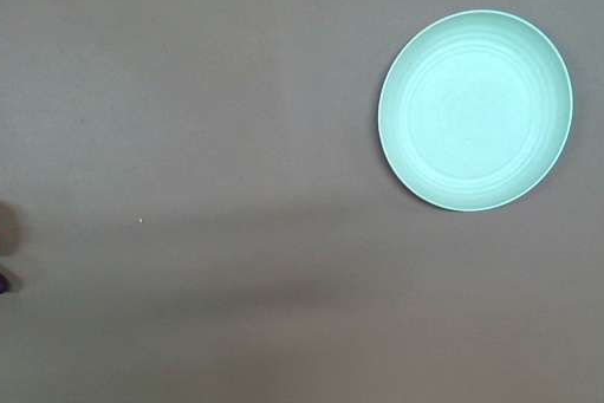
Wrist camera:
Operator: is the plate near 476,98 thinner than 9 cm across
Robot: no
